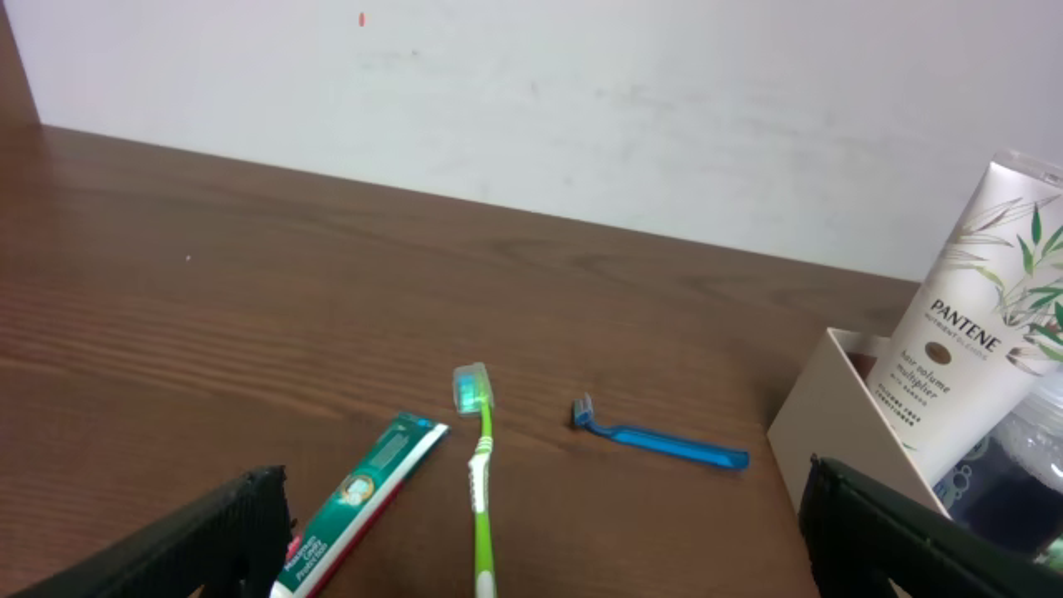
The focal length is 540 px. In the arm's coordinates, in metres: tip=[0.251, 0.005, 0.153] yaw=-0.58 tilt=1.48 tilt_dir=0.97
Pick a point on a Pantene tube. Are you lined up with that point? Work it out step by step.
Pantene tube: at (972, 334)
Where the gripper would land if it went straight down: below the picture
Gap right in the picture ≈ 0.195 m
Gap up in the picture ≈ 0.124 m
Picture right, in the arm's axes = (cos(yaw), sin(yaw)) = (cos(-0.58), sin(-0.58)) = (0.836, -0.548)
Picture up, in the arm's axes = (-sin(yaw), cos(yaw)) = (0.548, 0.836)
Move = gap right * picture right + gap up * picture up = 0.195 * (0.836, -0.548) + 0.124 * (0.548, 0.836) = (0.231, -0.003) m
Target = tip + move = (0.251, 0.005) + (0.231, -0.003) = (0.482, 0.002) m
Length of the move = sqrt(0.231^2 + (-0.003)^2) = 0.231 m
Lined up (within 0.02 m)? 0.231 >= 0.02, so no
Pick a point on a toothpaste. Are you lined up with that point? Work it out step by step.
Toothpaste: at (357, 505)
Where the gripper would land if it went straight down: below the picture
Gap right in the picture ≈ -0.054 m
Gap up in the picture ≈ 0.100 m
Picture right, in the arm's axes = (cos(yaw), sin(yaw)) = (cos(-0.58), sin(-0.58)) = (0.836, -0.548)
Picture up, in the arm's axes = (-sin(yaw), cos(yaw)) = (0.548, 0.836)
Move = gap right * picture right + gap up * picture up = -0.054 * (0.836, -0.548) + 0.100 * (0.548, 0.836) = (0.010, 0.113) m
Target = tip + move = (0.251, 0.005) + (0.010, 0.113) = (0.261, 0.118) m
Length of the move = sqrt(0.010^2 + 0.113^2) = 0.113 m
Lined up (within 0.02 m)? 0.113 >= 0.02, so no
